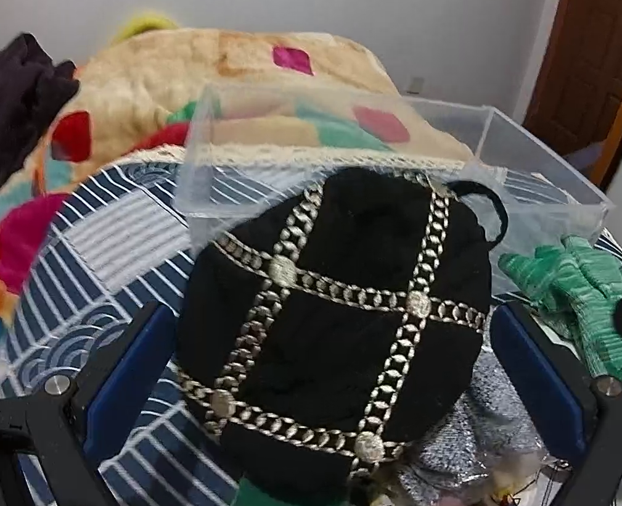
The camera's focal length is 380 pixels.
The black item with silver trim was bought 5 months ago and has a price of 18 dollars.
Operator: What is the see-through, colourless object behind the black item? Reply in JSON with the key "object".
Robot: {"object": "plastic box"}
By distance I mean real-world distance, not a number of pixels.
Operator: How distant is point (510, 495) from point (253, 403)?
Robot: 115 mm
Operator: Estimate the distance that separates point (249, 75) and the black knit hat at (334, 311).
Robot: 601 mm
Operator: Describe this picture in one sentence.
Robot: A gripper with blue pads is around a round black fabric item with silver chain-like trim, in front of a clear plastic box on a blue and white patterned cloth.
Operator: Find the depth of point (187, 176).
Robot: 153 mm
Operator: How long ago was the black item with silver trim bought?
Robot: 5 months ago
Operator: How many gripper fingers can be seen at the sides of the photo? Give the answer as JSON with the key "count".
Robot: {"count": 2}
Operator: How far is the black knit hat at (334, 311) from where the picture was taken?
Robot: 112 mm
